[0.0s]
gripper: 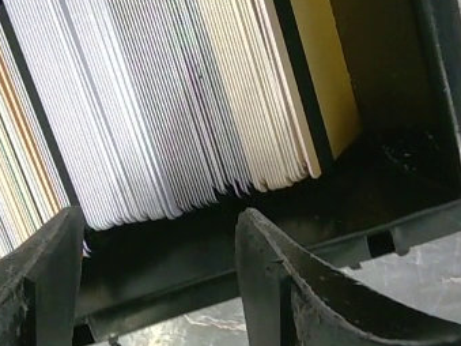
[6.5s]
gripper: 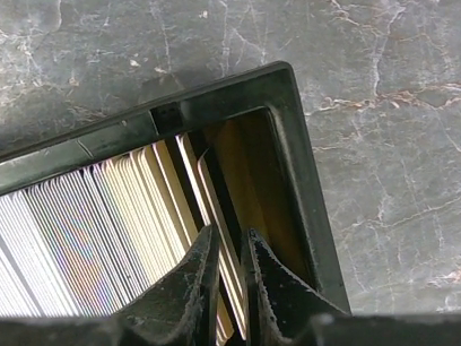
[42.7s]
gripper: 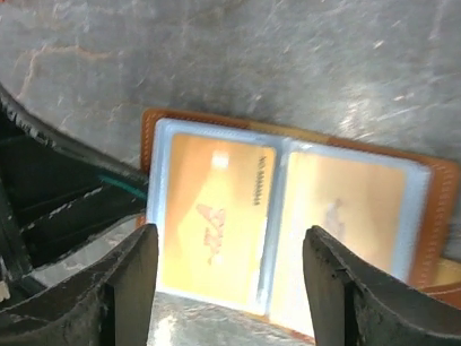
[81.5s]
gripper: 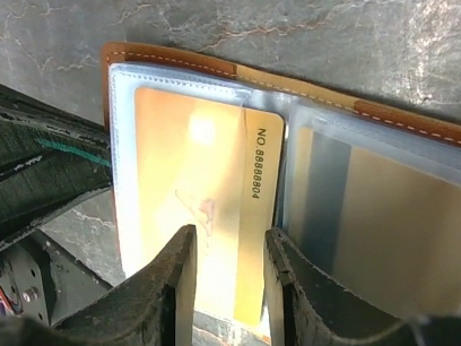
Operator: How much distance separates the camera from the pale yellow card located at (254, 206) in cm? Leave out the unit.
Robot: 14.9
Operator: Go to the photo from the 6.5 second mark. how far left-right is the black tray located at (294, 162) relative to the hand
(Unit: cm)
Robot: right: 2.1
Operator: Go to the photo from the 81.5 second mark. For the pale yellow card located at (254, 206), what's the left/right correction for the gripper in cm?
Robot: right: 0.9
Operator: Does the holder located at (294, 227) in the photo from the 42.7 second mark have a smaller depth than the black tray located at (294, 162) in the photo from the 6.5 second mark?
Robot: no
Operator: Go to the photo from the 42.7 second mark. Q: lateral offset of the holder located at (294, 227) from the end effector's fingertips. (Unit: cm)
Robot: right: 3.1
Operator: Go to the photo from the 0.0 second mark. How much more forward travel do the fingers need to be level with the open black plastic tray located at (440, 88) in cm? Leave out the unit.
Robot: 2.0
